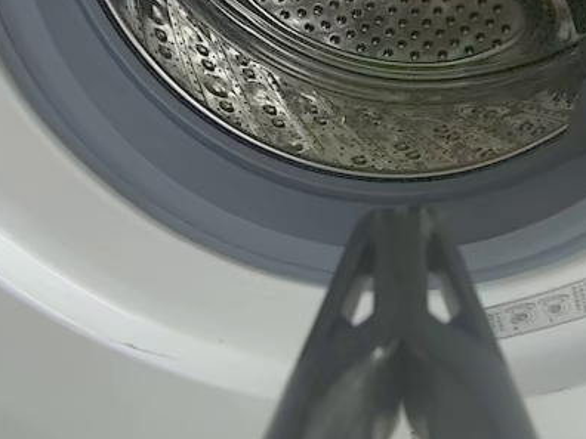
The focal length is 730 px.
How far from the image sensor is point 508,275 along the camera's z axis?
361 mm

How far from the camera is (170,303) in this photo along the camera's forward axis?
415 mm

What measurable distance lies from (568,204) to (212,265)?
0.608ft

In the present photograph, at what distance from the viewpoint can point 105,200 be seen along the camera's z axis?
1.250ft

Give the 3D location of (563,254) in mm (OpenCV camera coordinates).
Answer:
(133, 18, 345)

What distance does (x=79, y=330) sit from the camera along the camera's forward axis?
0.411 metres

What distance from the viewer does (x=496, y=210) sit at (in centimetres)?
36.1

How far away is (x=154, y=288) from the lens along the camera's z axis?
410 millimetres

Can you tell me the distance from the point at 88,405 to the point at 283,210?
17.3 cm

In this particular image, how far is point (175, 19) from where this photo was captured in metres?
0.668

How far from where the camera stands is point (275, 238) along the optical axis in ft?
1.224

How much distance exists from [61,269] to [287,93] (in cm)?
34.3

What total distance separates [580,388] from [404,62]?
44.1 centimetres

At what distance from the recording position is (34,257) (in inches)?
15.97

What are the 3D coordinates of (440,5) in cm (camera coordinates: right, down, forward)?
(14.1, -20.8, 68.5)

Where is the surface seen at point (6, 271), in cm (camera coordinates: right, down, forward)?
(-14.3, 2.6, 39.8)

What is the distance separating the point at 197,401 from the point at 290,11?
0.422 metres
